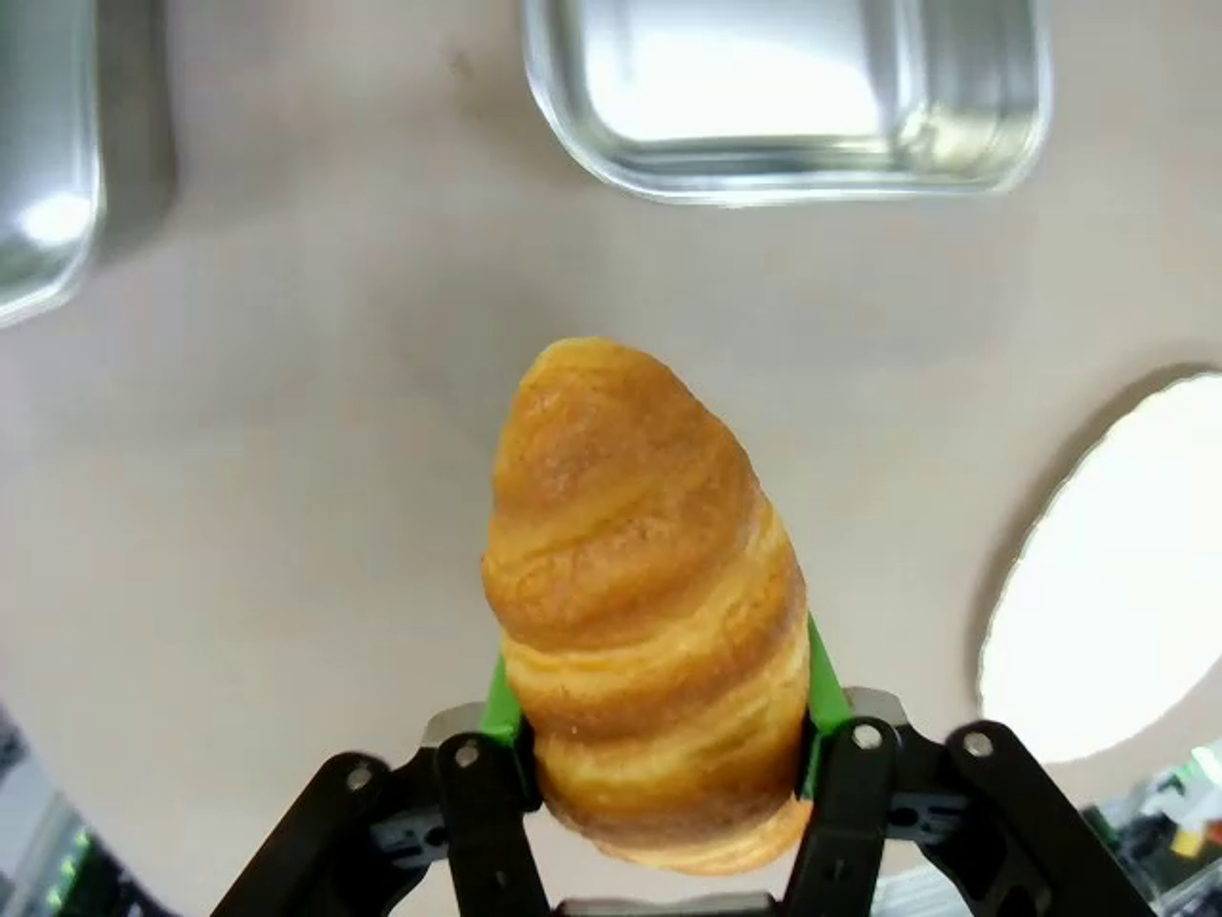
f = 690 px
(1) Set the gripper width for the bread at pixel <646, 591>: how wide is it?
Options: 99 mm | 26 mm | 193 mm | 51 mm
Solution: 51 mm
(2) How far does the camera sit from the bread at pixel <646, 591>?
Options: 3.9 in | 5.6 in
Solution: 3.9 in
